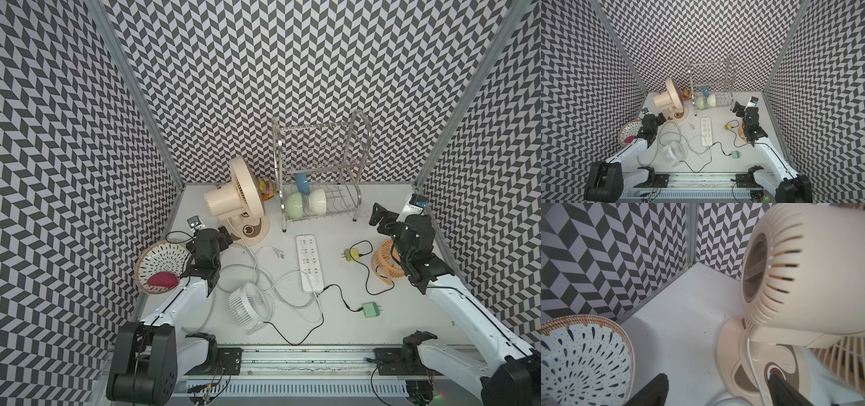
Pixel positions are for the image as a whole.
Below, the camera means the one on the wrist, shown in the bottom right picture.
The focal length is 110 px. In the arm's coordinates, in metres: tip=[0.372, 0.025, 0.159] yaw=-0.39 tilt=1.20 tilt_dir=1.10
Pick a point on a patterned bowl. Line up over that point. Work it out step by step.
Patterned bowl: at (585, 361)
Spot straight below the gripper: (689, 394)
Error right in the picture ≈ -0.188 m
Error up in the picture ≈ 0.039 m
Picture right, in the arm's axes = (cos(yaw), sin(yaw)) = (cos(-0.39), sin(-0.39)) = (0.925, -0.380)
Picture up, in the arm's axes = (-sin(yaw), cos(yaw)) = (0.380, 0.925)
Move = error right * picture right + error up * picture up = -0.188 * (0.925, -0.380) + 0.039 * (0.380, 0.925) = (-0.159, 0.108) m
Goal = tip + move = (0.372, 0.025) + (-0.159, 0.108) = (0.213, 0.133) m
Distance to move = sqrt((-0.159)^2 + 0.108^2) = 0.192 m
Lined up already (within 0.02 m)? 0.192 >= 0.02, so no
